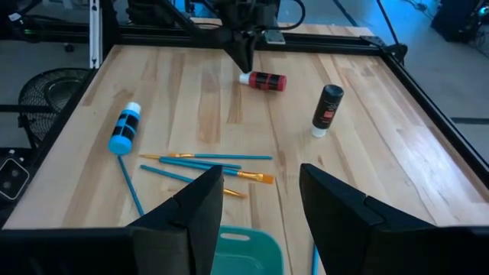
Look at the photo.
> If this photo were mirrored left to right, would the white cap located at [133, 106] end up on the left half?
no
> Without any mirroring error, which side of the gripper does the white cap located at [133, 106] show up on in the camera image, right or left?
left
